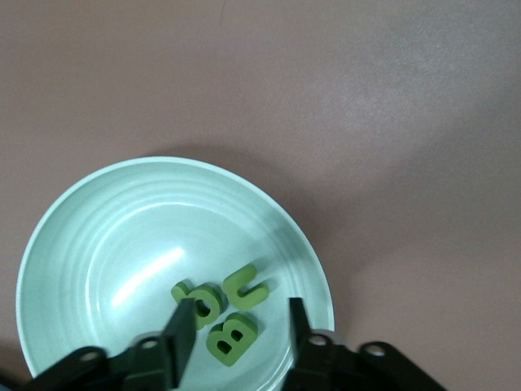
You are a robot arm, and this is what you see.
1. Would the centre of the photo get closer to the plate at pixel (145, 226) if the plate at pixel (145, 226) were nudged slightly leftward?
no
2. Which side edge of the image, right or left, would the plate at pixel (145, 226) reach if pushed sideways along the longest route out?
right
